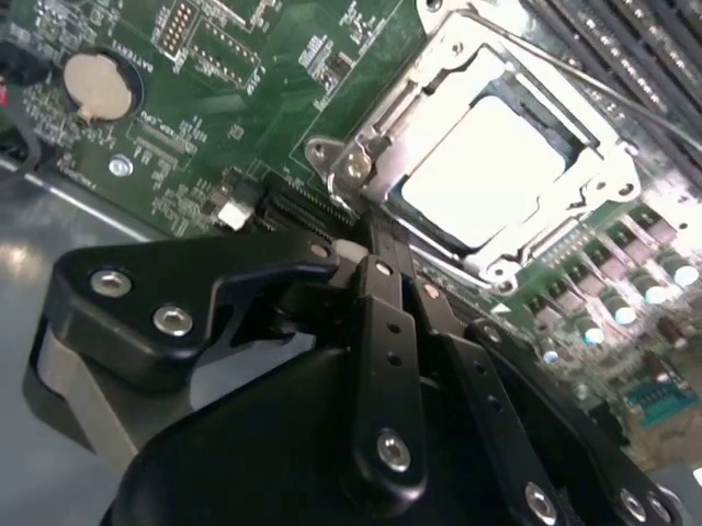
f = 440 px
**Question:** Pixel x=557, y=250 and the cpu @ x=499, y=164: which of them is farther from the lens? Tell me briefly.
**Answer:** I'd go with pixel x=557, y=250.

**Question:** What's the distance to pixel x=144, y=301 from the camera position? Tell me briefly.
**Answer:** Looks like 7.3 cm.

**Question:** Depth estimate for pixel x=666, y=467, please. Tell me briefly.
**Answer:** The depth is 20.1 cm.

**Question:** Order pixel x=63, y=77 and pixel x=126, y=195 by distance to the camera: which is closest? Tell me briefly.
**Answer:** Pixel x=63, y=77, by the look of it.

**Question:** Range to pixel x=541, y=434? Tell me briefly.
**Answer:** I'd say 9.9 cm.

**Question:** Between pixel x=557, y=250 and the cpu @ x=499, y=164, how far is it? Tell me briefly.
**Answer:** It's about 5.1 cm.

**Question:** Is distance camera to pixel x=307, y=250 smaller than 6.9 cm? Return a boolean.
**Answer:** false

